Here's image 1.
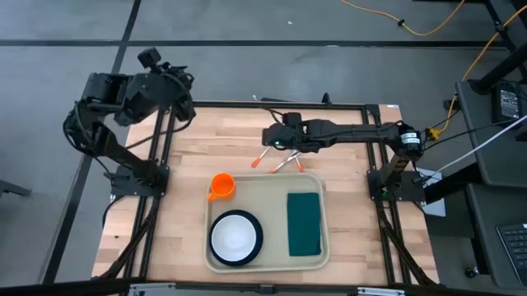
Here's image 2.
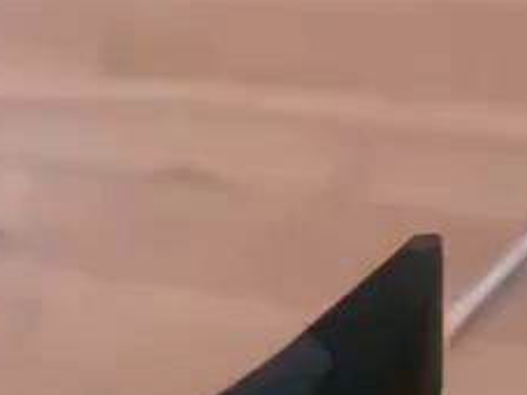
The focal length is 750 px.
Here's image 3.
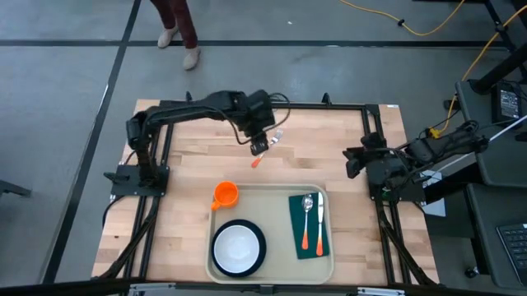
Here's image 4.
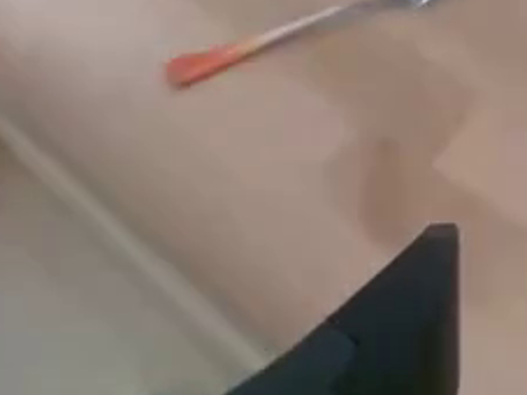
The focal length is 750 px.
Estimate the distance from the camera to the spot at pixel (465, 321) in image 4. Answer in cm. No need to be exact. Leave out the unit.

33

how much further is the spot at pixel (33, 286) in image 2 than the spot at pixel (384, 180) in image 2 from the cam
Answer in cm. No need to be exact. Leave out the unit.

8

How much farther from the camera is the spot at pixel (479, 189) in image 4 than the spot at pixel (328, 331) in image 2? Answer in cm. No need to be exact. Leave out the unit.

28

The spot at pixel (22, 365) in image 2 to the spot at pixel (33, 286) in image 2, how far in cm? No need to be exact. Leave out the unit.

4

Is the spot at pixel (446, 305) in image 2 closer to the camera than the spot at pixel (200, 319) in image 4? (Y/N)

Y

